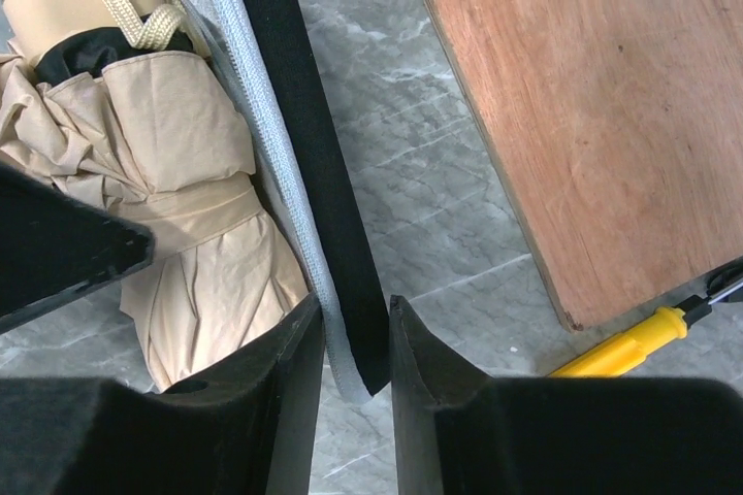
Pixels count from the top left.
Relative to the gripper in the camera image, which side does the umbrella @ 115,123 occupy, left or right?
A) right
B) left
B) left
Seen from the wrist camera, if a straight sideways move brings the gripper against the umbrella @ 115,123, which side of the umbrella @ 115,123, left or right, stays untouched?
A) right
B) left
B) left
